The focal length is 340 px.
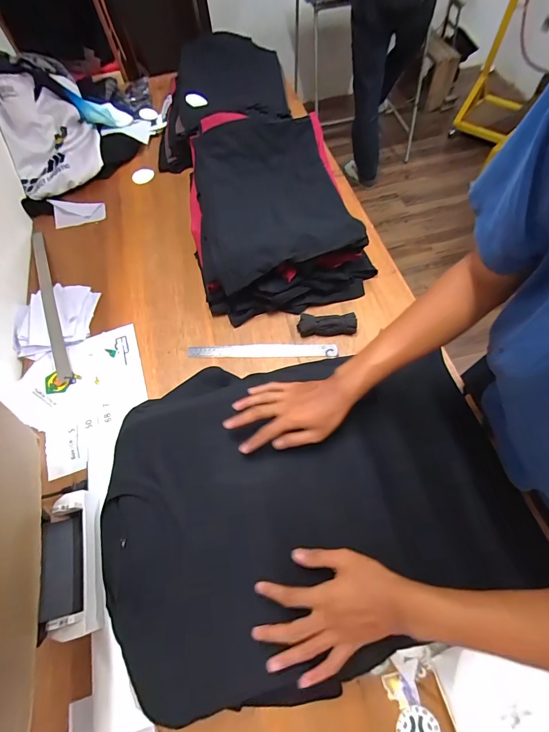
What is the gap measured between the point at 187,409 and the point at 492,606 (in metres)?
0.488

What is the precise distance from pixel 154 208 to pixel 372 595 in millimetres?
1006

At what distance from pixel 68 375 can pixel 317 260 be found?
578mm

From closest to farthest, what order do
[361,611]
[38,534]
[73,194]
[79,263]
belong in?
[361,611]
[38,534]
[79,263]
[73,194]

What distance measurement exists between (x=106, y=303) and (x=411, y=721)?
0.952 metres

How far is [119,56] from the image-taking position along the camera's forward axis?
1254 mm

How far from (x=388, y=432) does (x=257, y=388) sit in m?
0.320

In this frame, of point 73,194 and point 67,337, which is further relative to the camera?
point 73,194

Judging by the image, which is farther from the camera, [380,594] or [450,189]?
[450,189]

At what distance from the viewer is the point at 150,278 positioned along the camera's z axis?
33.42 inches

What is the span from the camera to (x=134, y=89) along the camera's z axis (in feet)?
3.829

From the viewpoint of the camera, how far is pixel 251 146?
874 millimetres

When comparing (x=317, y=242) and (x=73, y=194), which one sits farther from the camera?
(x=73, y=194)

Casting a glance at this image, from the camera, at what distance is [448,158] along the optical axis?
2.324 m

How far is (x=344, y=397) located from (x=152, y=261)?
62.7cm

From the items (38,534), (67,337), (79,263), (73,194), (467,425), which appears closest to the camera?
(38,534)

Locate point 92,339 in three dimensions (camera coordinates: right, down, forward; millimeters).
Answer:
(-406, -58, 765)

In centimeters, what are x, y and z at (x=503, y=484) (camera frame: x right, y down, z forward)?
(43.1, 22.3, 64.3)

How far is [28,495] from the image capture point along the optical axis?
18.62 inches

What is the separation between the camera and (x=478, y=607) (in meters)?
0.360

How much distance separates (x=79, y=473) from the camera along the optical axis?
655 millimetres

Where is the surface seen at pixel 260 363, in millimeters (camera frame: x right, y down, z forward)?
(-30, -6, 747)

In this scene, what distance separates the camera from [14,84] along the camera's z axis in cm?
88.4
